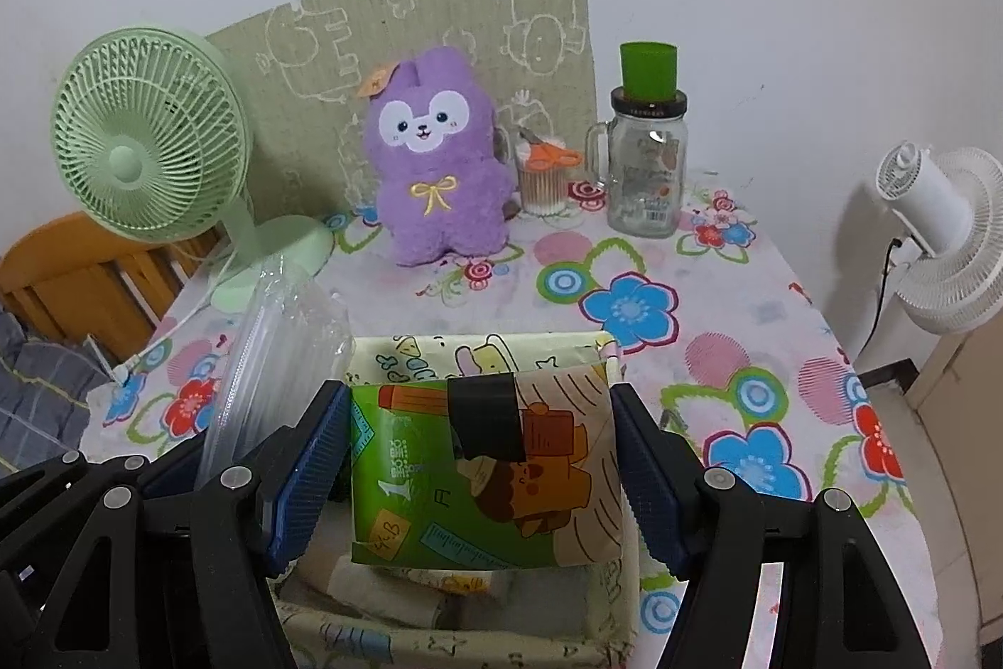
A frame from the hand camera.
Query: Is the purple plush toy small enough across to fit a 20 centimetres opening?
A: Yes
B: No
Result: A
